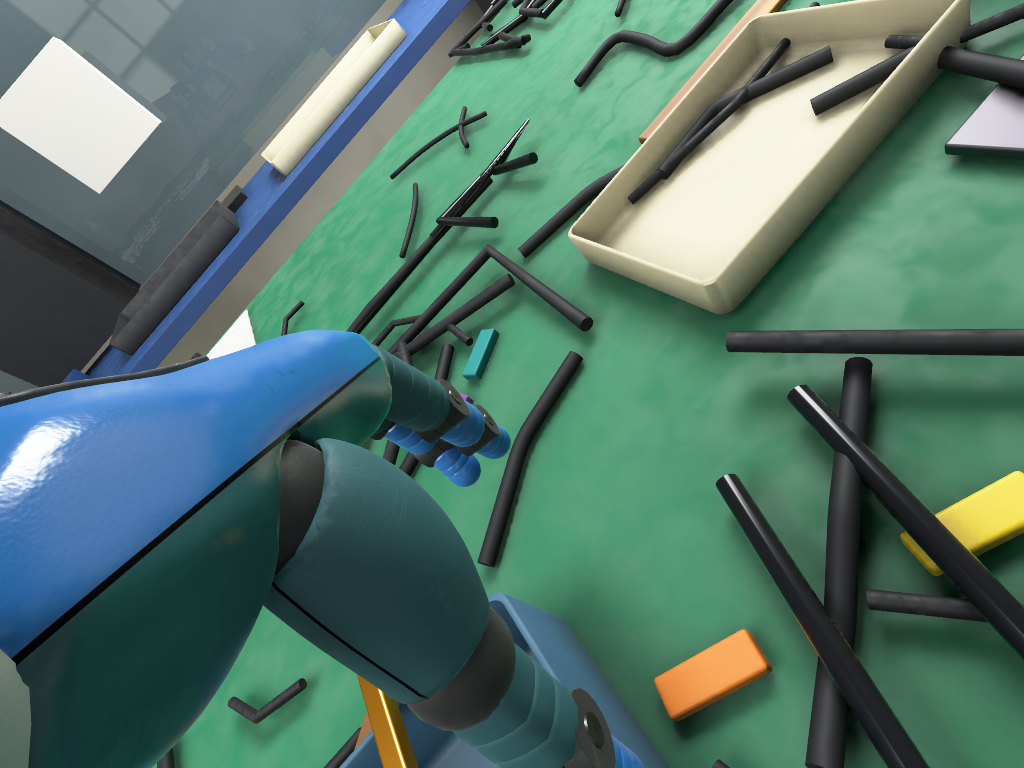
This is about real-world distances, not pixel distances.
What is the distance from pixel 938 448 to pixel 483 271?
1.374 ft

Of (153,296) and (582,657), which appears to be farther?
(153,296)

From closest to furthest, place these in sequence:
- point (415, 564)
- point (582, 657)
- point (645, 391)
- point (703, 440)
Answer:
point (415, 564), point (582, 657), point (703, 440), point (645, 391)

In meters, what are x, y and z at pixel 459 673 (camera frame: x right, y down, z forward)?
(-0.009, 0.050, 0.091)

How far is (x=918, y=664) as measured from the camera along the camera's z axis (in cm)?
20.2

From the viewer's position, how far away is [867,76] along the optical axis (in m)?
0.352

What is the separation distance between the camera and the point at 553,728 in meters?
0.102

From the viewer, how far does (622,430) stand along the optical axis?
34.2cm

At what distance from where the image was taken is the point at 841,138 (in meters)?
0.313

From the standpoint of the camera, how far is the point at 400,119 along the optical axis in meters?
3.157

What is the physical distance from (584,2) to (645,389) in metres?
0.726

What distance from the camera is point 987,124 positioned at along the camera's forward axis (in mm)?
285

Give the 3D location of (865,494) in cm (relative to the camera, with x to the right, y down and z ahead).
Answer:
(16.2, 5.1, 24.1)

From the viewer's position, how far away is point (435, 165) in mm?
816

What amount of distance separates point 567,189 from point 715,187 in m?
0.177

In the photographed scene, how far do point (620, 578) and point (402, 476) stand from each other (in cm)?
23.4

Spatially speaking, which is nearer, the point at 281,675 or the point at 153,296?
the point at 281,675

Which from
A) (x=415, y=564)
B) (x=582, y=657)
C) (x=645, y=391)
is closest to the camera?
(x=415, y=564)

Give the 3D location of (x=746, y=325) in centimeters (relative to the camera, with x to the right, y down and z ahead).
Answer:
(14.6, -3.6, 32.6)

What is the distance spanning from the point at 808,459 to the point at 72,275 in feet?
8.026

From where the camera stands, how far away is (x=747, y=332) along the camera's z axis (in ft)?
0.946

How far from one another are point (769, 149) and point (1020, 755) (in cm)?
36.5

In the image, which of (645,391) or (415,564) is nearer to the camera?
(415,564)
